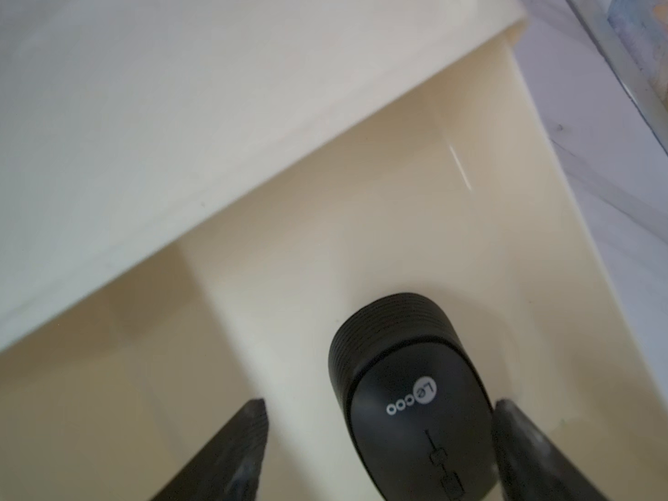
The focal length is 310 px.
1. How far is the black mouse at (407, 385) from the end of the gripper fingers?
2.4 centimetres
